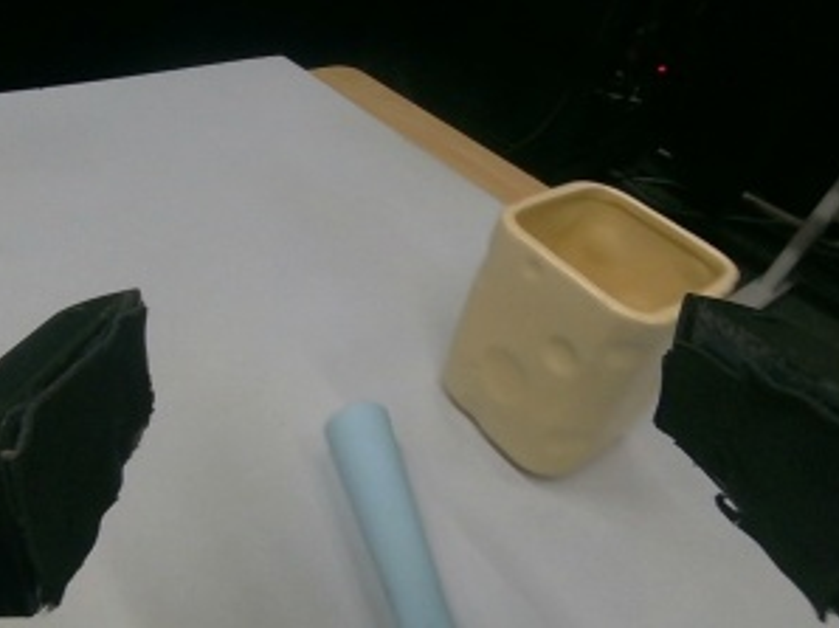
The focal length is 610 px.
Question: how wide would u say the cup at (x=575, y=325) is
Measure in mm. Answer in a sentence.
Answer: Side to side, the width of the cup at (x=575, y=325) is about 79 mm.

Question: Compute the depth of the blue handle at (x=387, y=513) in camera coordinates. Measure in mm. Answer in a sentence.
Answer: From the lens, the blue handle at (x=387, y=513) is about 251 mm away.

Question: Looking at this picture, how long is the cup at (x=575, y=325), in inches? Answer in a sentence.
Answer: The actual length of the cup at (x=575, y=325) is close to 5.2 in.

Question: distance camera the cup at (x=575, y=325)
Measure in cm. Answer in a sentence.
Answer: From the viewpoint of this photo, the cup at (x=575, y=325) is 23.9 cm away.

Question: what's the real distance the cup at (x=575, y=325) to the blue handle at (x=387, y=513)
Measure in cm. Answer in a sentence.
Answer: Measured point to point, the cup at (x=575, y=325) and the blue handle at (x=387, y=513) are 10.8 cm apart.

